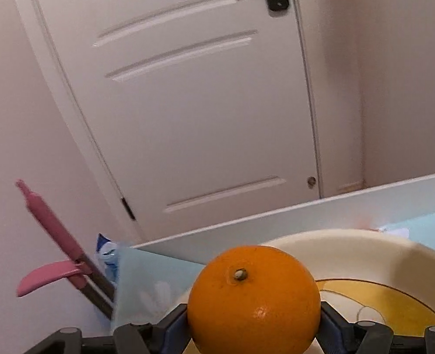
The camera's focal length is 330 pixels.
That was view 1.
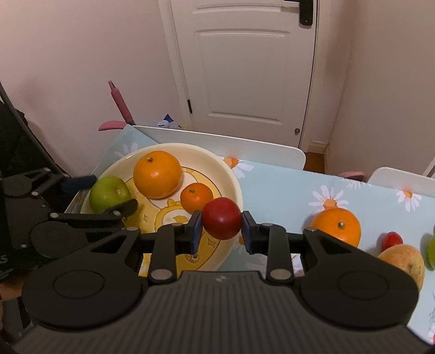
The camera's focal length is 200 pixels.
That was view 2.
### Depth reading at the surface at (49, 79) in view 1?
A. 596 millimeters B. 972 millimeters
B

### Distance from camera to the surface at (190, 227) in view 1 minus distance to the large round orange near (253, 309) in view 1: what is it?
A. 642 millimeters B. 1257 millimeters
B

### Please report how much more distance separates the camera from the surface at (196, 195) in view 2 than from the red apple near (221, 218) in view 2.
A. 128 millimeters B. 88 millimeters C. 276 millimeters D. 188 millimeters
B

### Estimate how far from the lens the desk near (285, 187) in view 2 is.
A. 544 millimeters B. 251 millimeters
B

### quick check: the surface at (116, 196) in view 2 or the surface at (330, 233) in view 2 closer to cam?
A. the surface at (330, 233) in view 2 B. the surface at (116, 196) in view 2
A

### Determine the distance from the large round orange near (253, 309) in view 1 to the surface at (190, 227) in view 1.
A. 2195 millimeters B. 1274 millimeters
B

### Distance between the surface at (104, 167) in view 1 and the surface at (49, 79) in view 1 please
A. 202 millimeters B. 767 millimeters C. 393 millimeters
C

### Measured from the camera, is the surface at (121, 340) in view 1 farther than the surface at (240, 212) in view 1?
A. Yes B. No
B

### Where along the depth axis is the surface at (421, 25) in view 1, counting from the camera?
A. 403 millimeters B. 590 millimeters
B

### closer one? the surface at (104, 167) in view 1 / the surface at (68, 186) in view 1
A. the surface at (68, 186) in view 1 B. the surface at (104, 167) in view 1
A

